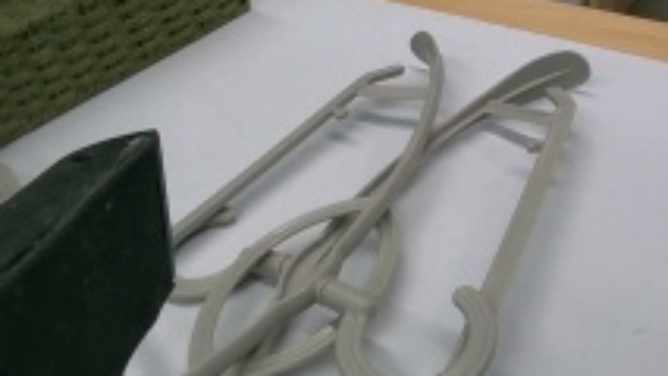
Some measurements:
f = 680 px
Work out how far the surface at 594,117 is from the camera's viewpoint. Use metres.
Maybe 0.400 metres.
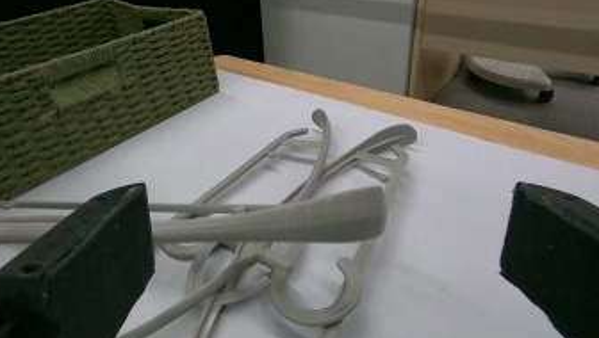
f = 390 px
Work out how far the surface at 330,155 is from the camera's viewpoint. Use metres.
Maybe 0.437 metres.
